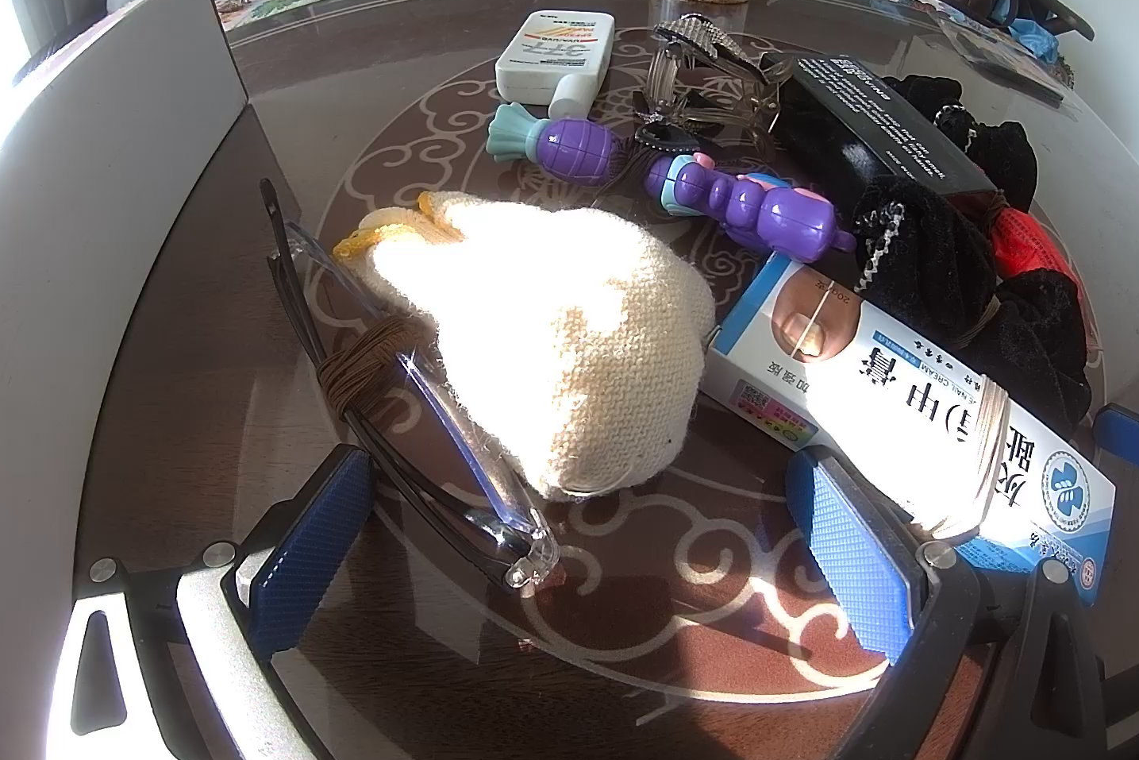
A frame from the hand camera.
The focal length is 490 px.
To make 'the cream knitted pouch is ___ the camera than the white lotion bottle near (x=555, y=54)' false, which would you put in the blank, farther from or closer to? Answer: farther from
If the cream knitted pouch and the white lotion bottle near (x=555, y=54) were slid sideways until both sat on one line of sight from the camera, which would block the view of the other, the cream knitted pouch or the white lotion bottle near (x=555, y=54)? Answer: the cream knitted pouch
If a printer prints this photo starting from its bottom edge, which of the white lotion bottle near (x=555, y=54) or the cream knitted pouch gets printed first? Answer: the cream knitted pouch
